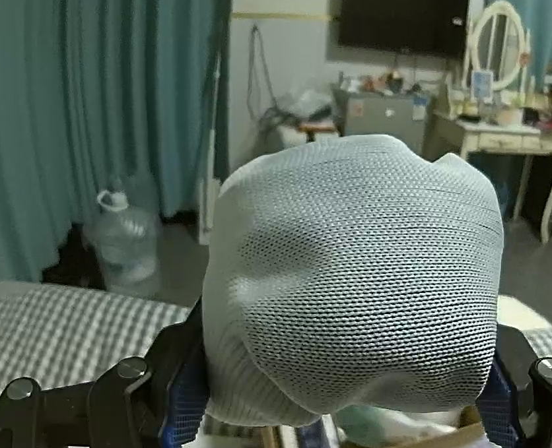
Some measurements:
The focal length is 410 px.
**Distance from camera to the point at x=535, y=71 minus distance to the point at x=220, y=350: what is it (m)? Digits only.**
1.945

**depth from camera for the point at x=265, y=136
I need it in m. Digits only.**
2.164

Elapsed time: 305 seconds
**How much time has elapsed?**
305 seconds

**How far does the camera sit from the point at x=199, y=76 (m)? Digits only.**
2.087

**What's the distance to the balled pale-blue knit cloth located at x=353, y=276 from the camera position (m)? Digits only.**
0.078

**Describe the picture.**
A gripper holds a bunched-up pale grey knit fabric item above a checked surface, in a room with teal curtains, a large clear plastic bottle and a dressing table with an oval mirror.

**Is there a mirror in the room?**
Yes, an oval one.

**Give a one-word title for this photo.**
Grasp

